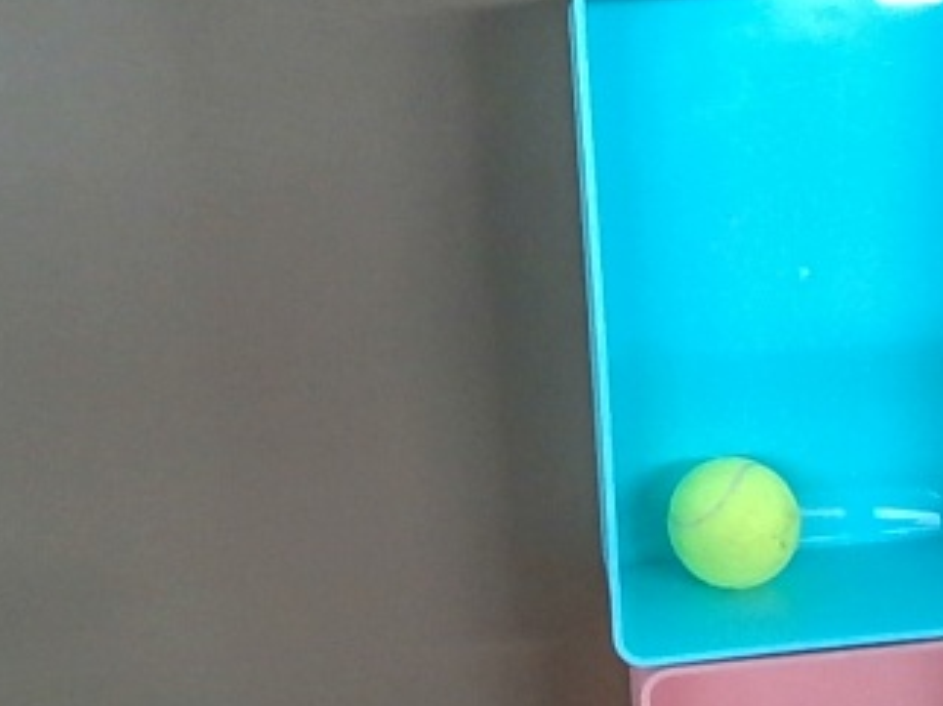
Input: Tapping the blue bin at pixel (868, 124) on its left edge sends it which way, toward the centre or away from the centre of the image?
Output: Away from the centre
Input: To set a cup down right next to the blue bin at pixel (868, 124), which side of the image should it go on, right or left?
Output: Right
Input: Pushing the yellow-green tennis ball at pixel (730, 505) from its right side in the image, would it travel toward the middle or the edge of the photo?
Output: The middle
